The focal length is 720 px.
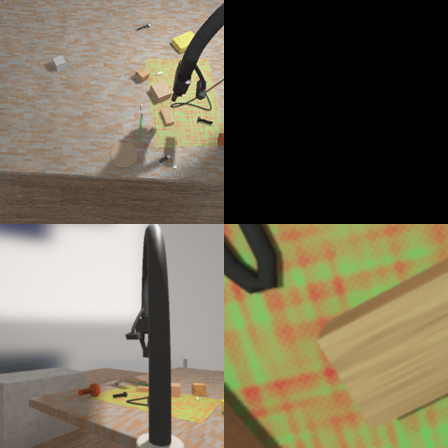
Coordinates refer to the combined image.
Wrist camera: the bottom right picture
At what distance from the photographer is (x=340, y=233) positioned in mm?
215

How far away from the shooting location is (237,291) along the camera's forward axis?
224 millimetres

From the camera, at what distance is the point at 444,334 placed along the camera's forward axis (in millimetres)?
202

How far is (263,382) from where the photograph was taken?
0.764 ft

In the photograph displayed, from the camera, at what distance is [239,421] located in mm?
235

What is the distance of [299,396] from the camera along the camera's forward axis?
0.23 metres

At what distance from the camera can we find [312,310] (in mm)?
223

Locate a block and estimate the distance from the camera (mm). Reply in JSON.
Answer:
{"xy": [443, 327], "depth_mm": 201}

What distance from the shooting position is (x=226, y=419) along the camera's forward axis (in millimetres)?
229
